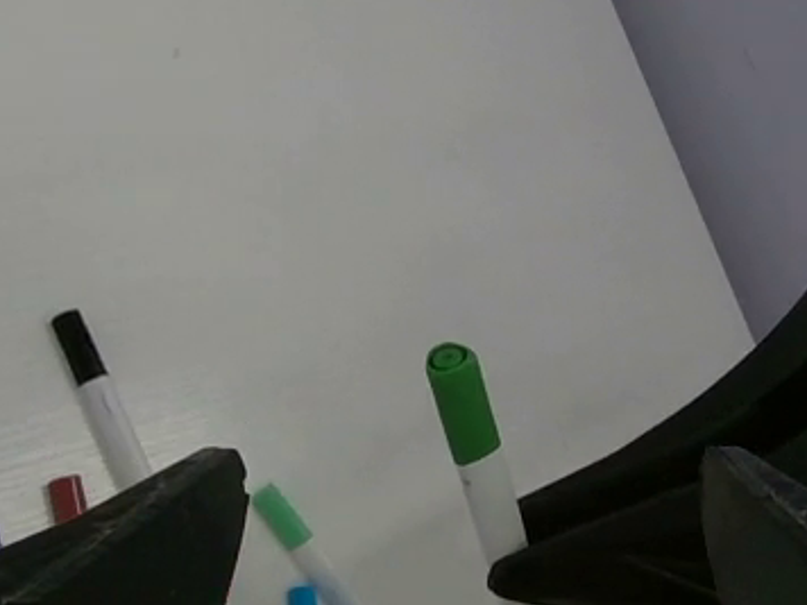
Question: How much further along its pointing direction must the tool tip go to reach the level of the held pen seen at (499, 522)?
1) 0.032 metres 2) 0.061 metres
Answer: 1)

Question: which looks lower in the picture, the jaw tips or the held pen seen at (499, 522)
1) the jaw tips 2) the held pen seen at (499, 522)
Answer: 2)

